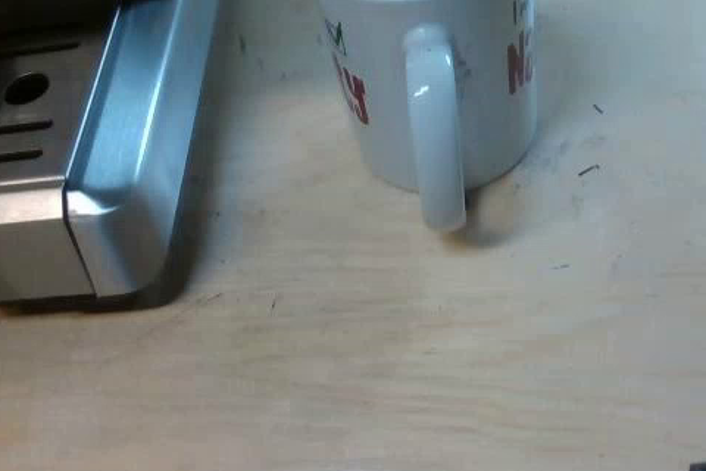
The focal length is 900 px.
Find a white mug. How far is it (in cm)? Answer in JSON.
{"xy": [428, 71], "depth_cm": 29.8}
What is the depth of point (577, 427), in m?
0.307
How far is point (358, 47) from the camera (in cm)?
32.4
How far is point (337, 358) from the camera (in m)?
0.337
